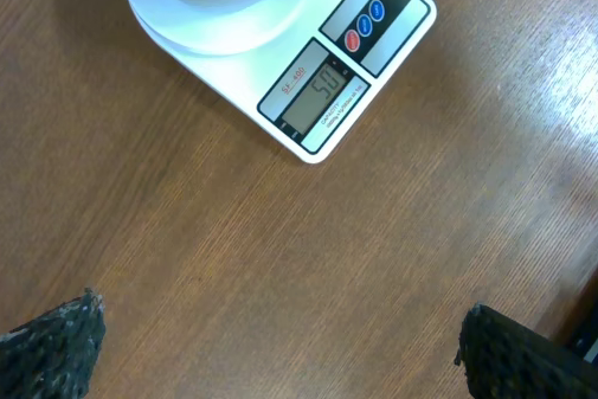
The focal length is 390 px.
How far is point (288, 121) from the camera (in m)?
0.280
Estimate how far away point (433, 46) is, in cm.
29.8
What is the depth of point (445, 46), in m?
0.298
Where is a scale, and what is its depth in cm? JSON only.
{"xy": [300, 51], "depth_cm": 27.9}
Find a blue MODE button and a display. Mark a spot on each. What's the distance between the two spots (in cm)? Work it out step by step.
Blue MODE button: pixel (375, 6), depth ≈ 28.1 cm
Display: pixel (326, 85), depth ≈ 28.1 cm
Gap in the image plane ≈ 6.9 cm
Depth gap = 28.1 - 28.1 = 0.0 cm
Total distance = √(gap in the image plane² + depth gap²) = √(6.9² + 0.0²) = 6.9 cm
